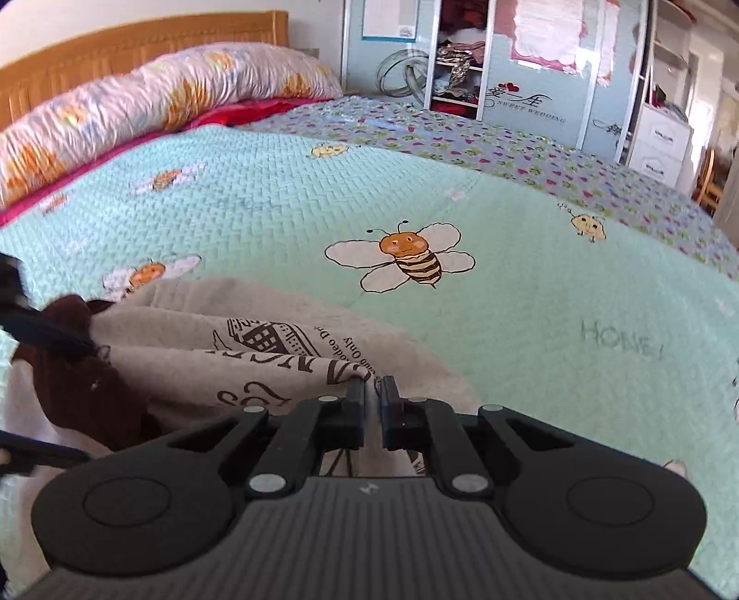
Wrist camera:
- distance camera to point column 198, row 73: 33 in
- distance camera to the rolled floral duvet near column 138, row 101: 28 in
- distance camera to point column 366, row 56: 82 in
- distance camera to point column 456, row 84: 78 in
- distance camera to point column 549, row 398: 10 in
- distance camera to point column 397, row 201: 22 in
